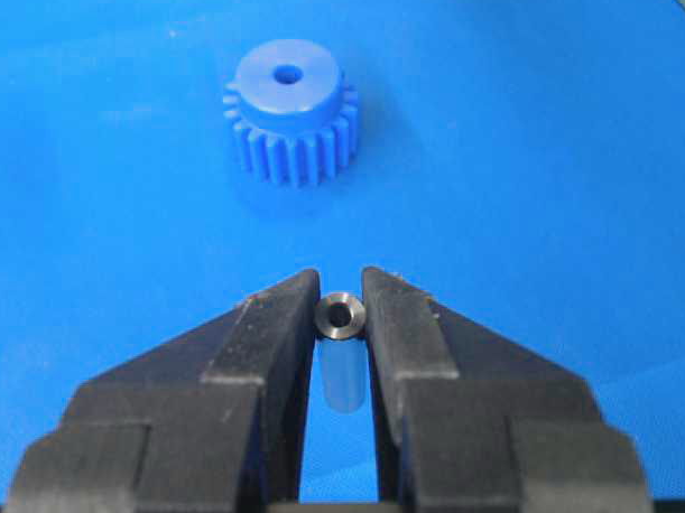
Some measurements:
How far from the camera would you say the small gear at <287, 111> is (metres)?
0.313 metres
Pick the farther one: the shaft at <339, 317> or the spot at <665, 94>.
the spot at <665, 94>
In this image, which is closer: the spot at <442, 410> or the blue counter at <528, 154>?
the spot at <442, 410>
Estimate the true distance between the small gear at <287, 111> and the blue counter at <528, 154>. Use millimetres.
124 millimetres
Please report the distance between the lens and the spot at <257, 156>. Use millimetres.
336 millimetres
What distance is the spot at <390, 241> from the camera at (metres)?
0.334 metres
